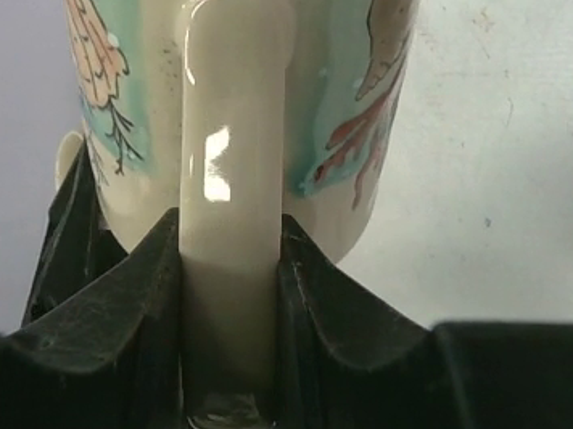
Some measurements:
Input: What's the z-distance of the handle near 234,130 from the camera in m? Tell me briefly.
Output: About 0.11 metres.
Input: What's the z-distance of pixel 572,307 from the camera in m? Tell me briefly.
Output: About 0.37 metres.
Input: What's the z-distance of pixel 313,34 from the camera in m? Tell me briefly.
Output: About 0.12 metres.
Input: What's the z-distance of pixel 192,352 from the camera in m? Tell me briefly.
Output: About 0.12 metres.
